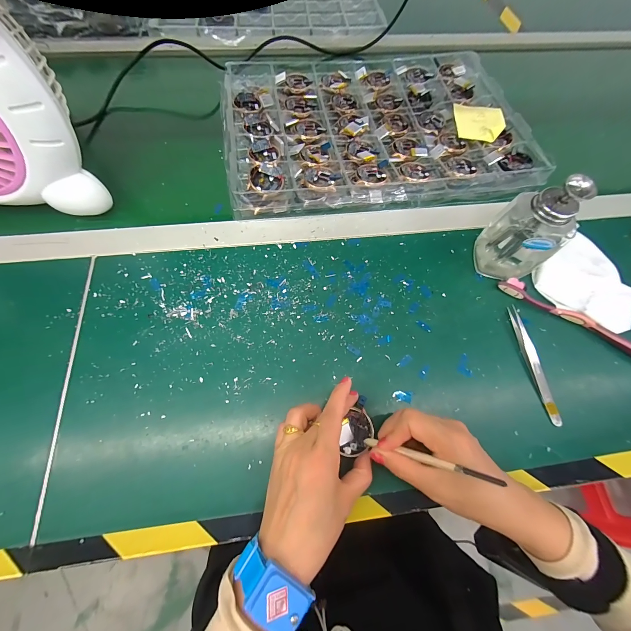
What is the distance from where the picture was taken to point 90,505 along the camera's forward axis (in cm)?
24.1

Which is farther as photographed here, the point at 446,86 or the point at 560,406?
the point at 446,86

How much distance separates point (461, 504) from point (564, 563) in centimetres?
8.1

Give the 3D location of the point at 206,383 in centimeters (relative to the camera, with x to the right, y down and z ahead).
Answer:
(-11.1, 6.9, 28.7)

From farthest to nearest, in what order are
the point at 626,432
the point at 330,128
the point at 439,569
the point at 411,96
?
the point at 411,96
the point at 330,128
the point at 439,569
the point at 626,432

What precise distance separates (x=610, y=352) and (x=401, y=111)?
440 mm

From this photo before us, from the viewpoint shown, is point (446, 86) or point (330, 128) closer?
point (330, 128)

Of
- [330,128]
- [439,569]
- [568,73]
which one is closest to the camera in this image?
[439,569]

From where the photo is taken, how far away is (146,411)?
0.274 metres

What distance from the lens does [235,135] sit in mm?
393

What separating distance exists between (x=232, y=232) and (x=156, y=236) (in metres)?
0.094

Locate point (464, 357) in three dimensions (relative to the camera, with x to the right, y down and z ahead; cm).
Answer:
(16.3, 4.6, 30.9)

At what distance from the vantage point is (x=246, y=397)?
284mm

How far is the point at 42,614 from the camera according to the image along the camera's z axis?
2.452 ft

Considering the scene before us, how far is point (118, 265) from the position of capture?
332 mm

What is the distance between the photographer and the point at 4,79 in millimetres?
241

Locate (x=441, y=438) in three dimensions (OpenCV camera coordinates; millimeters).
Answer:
(97, 95, 218)

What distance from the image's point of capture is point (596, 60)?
1.931ft

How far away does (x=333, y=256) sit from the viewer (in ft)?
1.160

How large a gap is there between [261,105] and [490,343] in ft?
1.541

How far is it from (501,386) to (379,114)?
43.5cm

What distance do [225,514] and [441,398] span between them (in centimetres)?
23.0
